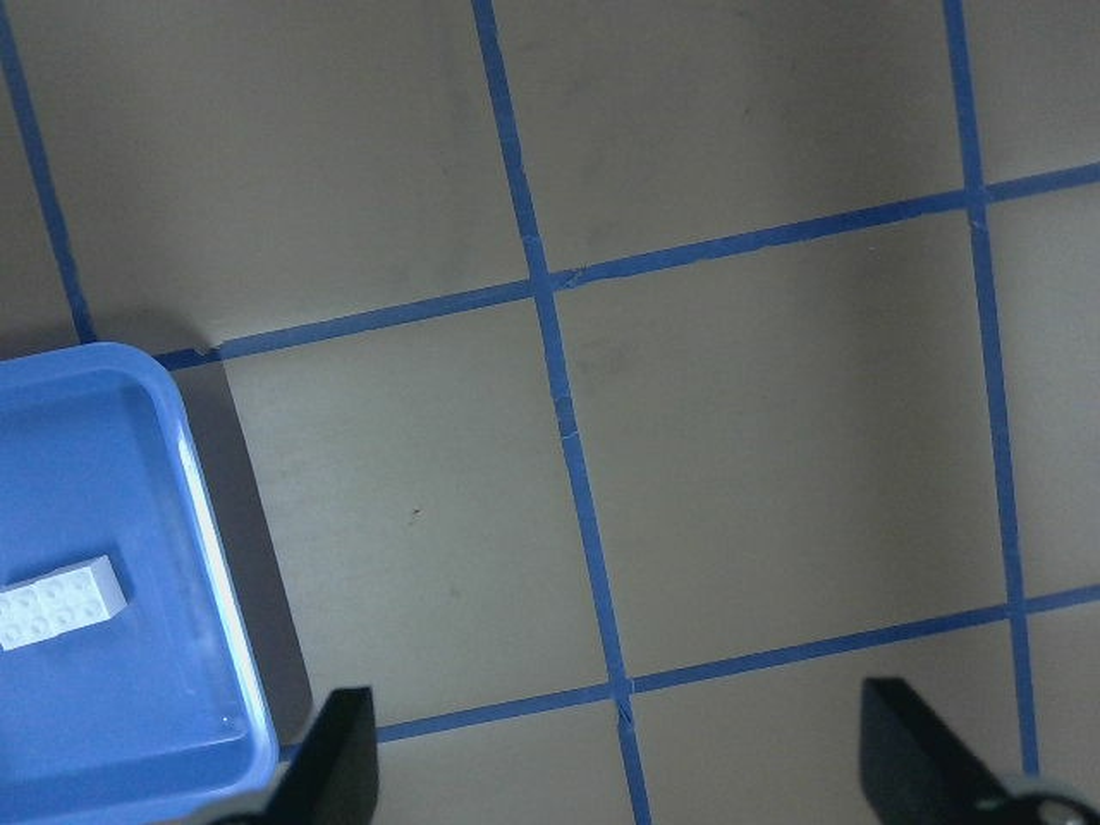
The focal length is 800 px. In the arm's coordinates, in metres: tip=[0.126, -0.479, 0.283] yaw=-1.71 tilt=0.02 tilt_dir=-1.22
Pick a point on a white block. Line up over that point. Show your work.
White block: at (74, 597)
Where the gripper would land: (568, 463)
Gap right in the picture ≈ -0.269 m
Gap up in the picture ≈ -0.064 m
Picture right, in the arm's axes = (cos(yaw), sin(yaw)) = (cos(-1.71), sin(-1.71)) = (-0.139, -0.990)
Picture up, in the arm's axes = (-sin(yaw), cos(yaw)) = (0.990, -0.139)
Move = gap right * picture right + gap up * picture up = -0.269 * (-0.139, -0.990) + (-0.064) * (0.990, -0.139) = (-0.026, 0.275) m
Goal = tip + move = (0.126, -0.479) + (-0.026, 0.275) = (0.100, -0.204) m
Distance to move = sqrt((-0.026)^2 + 0.275^2) = 0.276 m
Lined up already (within 0.02 m)? 0.276 >= 0.02, so no
